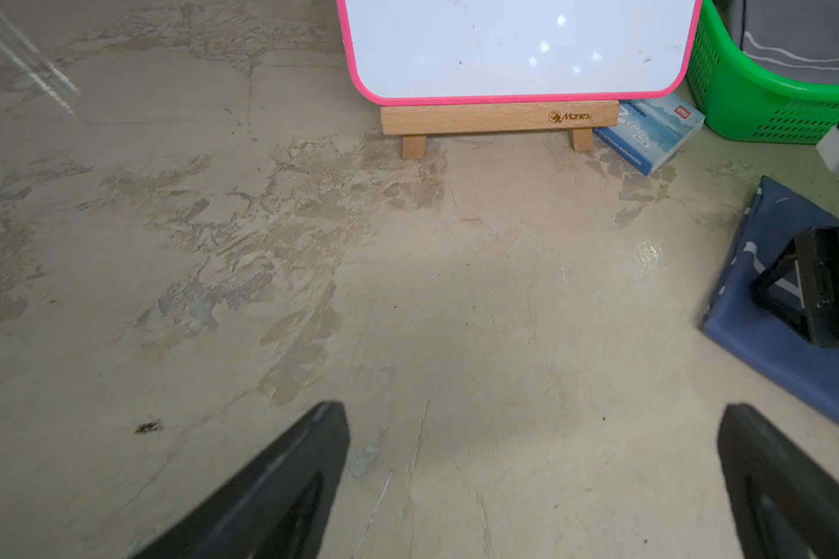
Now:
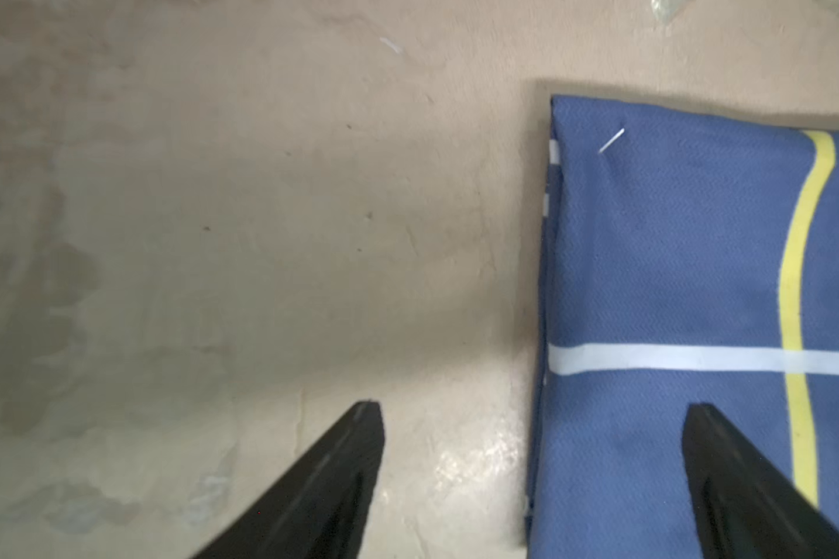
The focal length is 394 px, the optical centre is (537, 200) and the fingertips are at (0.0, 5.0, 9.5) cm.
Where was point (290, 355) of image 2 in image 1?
[424, 378]
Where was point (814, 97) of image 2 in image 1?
[700, 265]
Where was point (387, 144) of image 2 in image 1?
[485, 274]
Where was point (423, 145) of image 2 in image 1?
[502, 275]
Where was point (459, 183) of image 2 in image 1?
[519, 294]
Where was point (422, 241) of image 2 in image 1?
[498, 322]
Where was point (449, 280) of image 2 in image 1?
[511, 344]
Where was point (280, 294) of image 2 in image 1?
[424, 343]
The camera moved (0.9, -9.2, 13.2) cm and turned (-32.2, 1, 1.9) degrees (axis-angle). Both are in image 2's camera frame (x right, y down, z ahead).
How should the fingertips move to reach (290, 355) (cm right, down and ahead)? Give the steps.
In image 1: (424, 378)
Lens distortion: small
Without the rotation = (424, 378) rotated by (32.2, -1, -1.9) degrees = (428, 149)
Shift in y = 149 - 355 = -206 px
Pixels from centre = 149 - 200 = -51 px
Depth = (focal length * move down - pixels from centre * move ahead) / shift = (394 * (-9.2) - (-51) * 13.2) / (-206) = (-3624.8 - (-673.2)) / (-206) = -2951.6 / (-206) = 14.3 cm
Right of the camera: about -9.0 cm
Down from the camera: about 5.3 cm
Offset = (right, down, depth) - fingertips = (-9.0, 5.3, 14.3) - (0.0, 5.0, 9.5) = (-9.0, 0.3, 4.8) cm
Would closing now pinch that exact spot? no
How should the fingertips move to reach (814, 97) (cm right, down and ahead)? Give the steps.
In image 1: (700, 265)
Lens distortion: small
Without the rotation = (700, 265) rotated by (32.2, -1, -1.9) degrees = (702, 28)
Shift in x = 702 - 814 = -112 px
Pixels from centre = 702 - 537 = 165 px
Depth = (focal length * move right - pixels from centre * move ahead) / shift = (394 * 0.9 - 165 * 13.2) / (-112) = (354.6 - 2178) / (-112) = -1823.4 / (-112) = 16.3 cm
Right of the camera: about 11.5 cm
Down from the camera: about -3.9 cm
Offset = (right, down, depth) - fingertips = (11.5, -3.9, 16.3) - (0.0, 5.0, 9.5) = (11.5, -8.9, 6.8) cm
Would closing now pinch that exact spot? no
